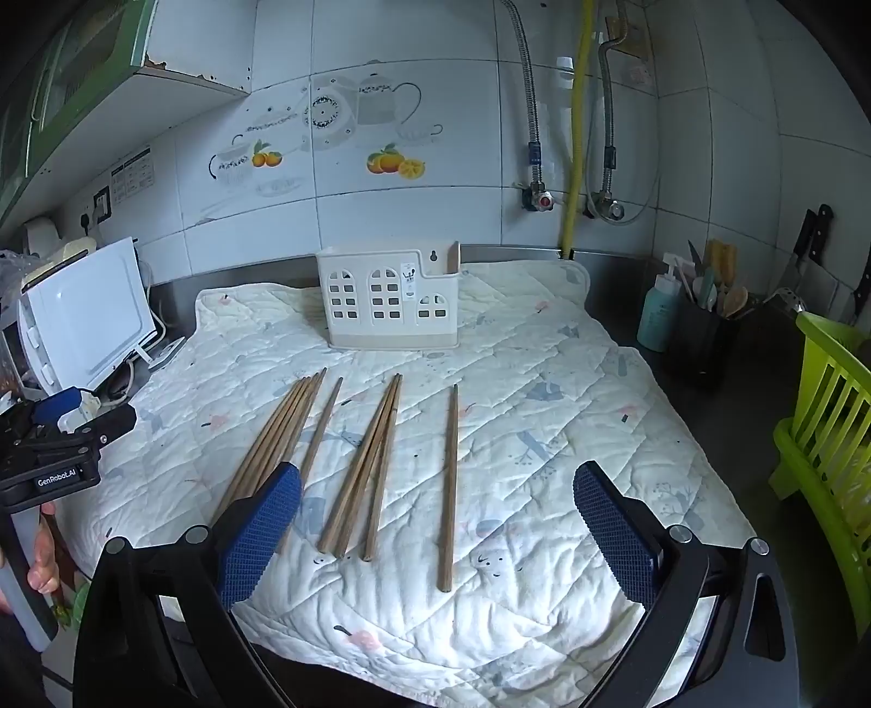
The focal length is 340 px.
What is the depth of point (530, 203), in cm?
51.8
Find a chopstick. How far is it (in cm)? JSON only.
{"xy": [449, 512], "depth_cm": 24.1}
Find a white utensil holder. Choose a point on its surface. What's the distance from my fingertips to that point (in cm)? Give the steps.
Where the fingertips would meet: at (437, 463), depth: about 12.9 cm
White utensil holder: at (391, 298), depth: about 43.8 cm
Forward = object depth - fingertip depth = 43.8 - 12.9 = 30.9 cm
Right of the fingertips: about -5.8 cm
Down from the fingertips: about -13.2 cm
Distance = sqrt(forward^2 + right^2 + down^2) = sqrt(30.9^2 + (-5.8)^2 + (-13.2)^2) = 34.1 cm
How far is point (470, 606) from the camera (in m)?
0.18
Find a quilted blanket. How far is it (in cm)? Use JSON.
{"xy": [533, 620], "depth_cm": 16.8}
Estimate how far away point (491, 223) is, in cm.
55.3
